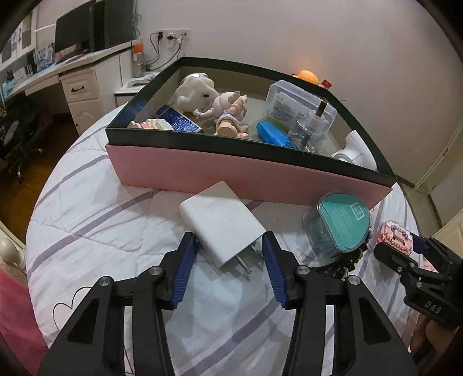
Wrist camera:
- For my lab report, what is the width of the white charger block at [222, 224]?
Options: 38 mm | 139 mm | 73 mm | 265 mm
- 38 mm
